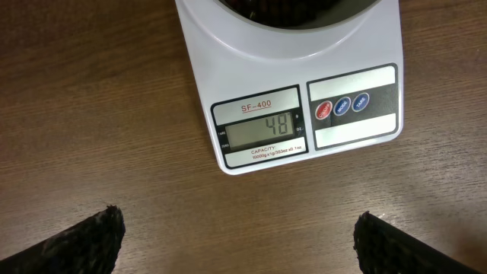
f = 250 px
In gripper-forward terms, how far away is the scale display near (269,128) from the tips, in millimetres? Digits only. 106
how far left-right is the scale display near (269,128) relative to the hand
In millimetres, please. 20 to the right
